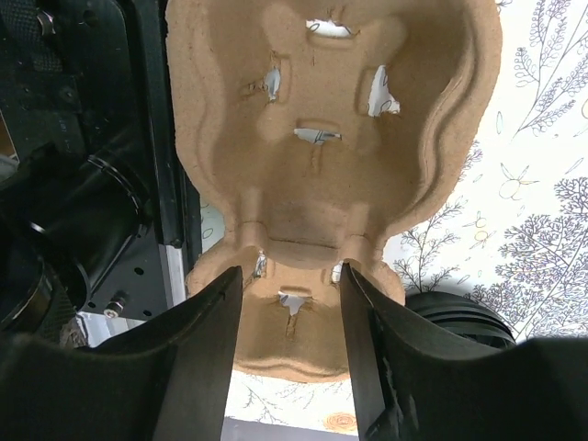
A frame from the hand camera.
Would you say point <443, 258> lies more than 40 centimetres from where the camera is? Return a boolean.
false
How far off is the brown cardboard carrier seen at <330, 156> from point <27, 202>? I need it in cm. No need to be exact.
13 centimetres
Depth comparison between the brown cardboard carrier seen at <330, 156> and the takeout coffee seen at <457, 317>: which is farther?
the takeout coffee
Estimate how far the takeout coffee seen at <457, 317> lies from the flower-printed bench seen at <542, 211> in the physical scene. I need it in cm. No need to be exact.
7 centimetres
Measure the straight-line distance from point <277, 415> to point <563, 333>. I need it in cm. No need to be exact.
24 centimetres
